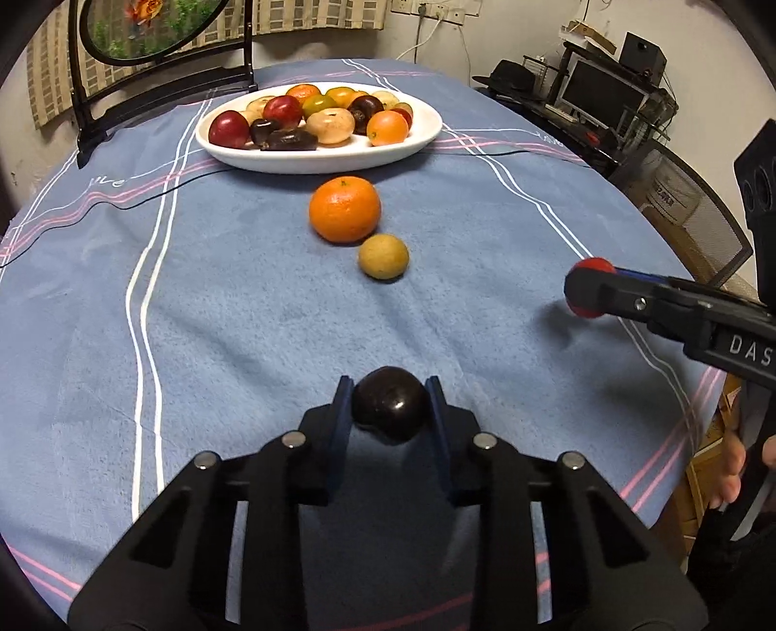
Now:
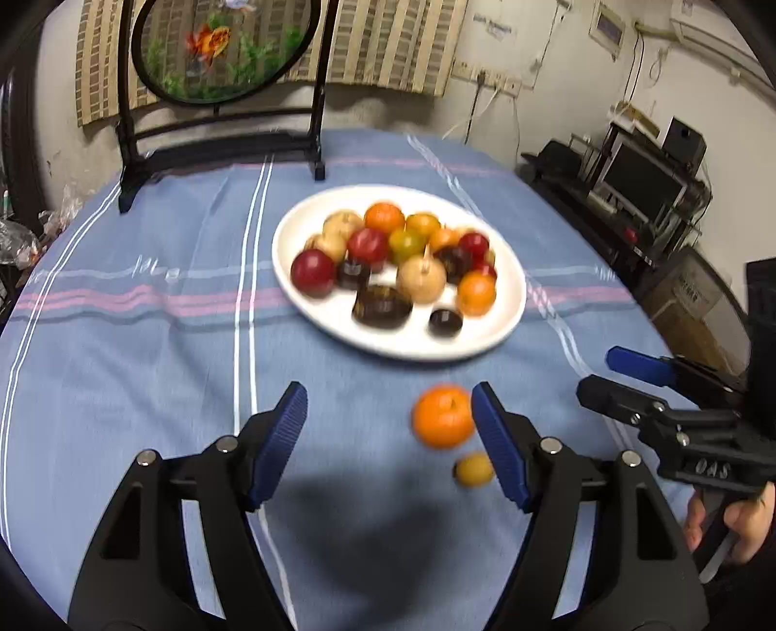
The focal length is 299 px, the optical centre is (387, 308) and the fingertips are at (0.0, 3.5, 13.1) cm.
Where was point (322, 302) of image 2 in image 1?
[236, 150]
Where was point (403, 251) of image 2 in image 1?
[314, 107]
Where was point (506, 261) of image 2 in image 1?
[425, 113]
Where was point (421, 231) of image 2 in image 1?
[337, 99]
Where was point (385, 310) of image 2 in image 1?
[289, 138]
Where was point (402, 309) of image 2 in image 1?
[306, 137]
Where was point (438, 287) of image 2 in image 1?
[345, 125]
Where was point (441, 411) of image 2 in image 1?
[332, 191]
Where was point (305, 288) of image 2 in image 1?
[220, 143]
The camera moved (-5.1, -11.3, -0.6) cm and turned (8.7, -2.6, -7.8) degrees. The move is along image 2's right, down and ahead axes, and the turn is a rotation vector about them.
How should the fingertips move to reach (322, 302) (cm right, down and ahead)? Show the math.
Match in image 1: (236, 150)
Lens distortion: too large to triangulate
Depth ≈ 24.9 cm
Right of the camera = (x - centre x) · depth / focal length = (322 - 387) · 24.9 / 299 = -5.4 cm
Down from the camera = (y - centre y) · depth / focal length = (302 - 308) · 24.9 / 299 = -0.5 cm
From the fingertips = (right, down, depth) - fingertips = (-5.4, -0.5, 24.9) - (0.0, 3.5, 13.1) = (-5.4, -4.0, 11.8) cm
Between the fingers? no
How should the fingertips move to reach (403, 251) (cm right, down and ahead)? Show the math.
Match in image 1: (314, 107)
Lens distortion: too large to triangulate
Depth ≈ 28.3 cm
Right of the camera = (x - centre x) · depth / focal length = (403 - 387) · 28.3 / 299 = 1.5 cm
Down from the camera = (y - centre y) · depth / focal length = (251 - 308) · 28.3 / 299 = -5.4 cm
From the fingertips = (right, down, depth) - fingertips = (1.5, -5.4, 28.3) - (0.0, 3.5, 13.1) = (1.5, -8.9, 15.2) cm
Between the fingers? no
